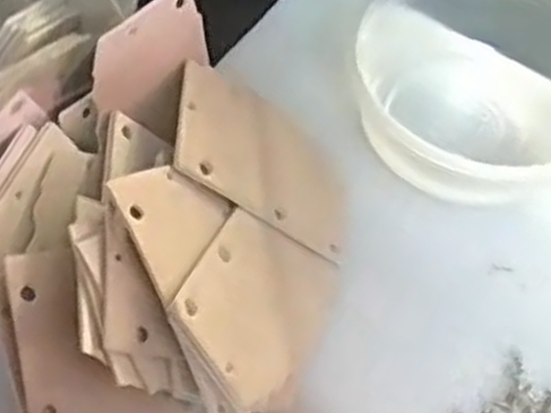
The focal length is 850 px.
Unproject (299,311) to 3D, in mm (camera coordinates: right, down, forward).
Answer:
(8, 37, 302)

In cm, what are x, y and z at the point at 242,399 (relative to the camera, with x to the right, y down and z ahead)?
(-1.0, 6.0, 26.4)

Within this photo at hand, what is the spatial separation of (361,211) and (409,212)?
21 mm

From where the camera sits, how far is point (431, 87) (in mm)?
390

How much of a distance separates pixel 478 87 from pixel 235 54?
11.2 cm

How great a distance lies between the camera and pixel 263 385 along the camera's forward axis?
273 millimetres

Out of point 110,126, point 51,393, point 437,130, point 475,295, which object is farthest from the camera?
point 437,130

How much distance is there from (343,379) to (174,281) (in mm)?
83

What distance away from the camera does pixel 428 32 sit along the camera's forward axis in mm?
403

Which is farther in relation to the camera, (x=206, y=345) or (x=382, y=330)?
(x=382, y=330)

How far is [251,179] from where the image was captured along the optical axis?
313 millimetres

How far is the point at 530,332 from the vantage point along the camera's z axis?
330 mm

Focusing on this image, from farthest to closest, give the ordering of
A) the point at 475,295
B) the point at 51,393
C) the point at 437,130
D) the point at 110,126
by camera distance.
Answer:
the point at 437,130
the point at 475,295
the point at 110,126
the point at 51,393

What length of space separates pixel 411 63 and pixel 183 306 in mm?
189

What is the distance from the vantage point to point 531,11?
0.354 metres

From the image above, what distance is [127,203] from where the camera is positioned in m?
0.263

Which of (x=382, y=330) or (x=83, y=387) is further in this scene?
(x=382, y=330)

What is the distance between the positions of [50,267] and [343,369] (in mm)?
114

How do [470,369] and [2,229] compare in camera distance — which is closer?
[2,229]

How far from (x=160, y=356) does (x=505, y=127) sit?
0.204m

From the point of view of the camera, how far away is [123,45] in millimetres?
289

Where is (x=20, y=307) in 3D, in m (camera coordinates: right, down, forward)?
(-0.076, 0.030, 0.253)

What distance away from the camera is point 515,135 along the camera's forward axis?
0.384m
